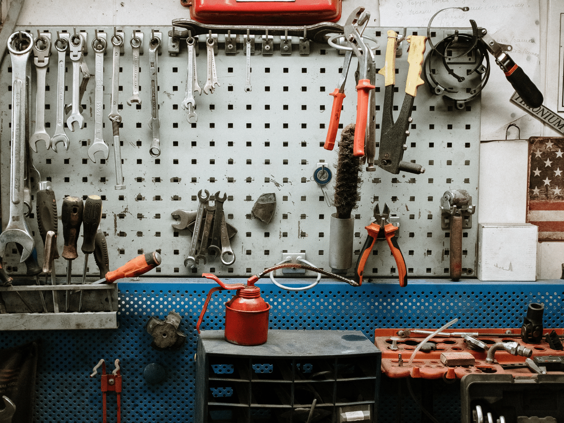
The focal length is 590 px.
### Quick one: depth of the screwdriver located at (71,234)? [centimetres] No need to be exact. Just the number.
114

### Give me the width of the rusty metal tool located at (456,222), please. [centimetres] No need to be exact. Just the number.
6

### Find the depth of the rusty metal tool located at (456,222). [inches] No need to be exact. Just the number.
50

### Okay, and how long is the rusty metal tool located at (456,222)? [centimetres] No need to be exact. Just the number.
19

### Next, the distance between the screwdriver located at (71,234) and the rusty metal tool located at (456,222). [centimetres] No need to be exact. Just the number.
79

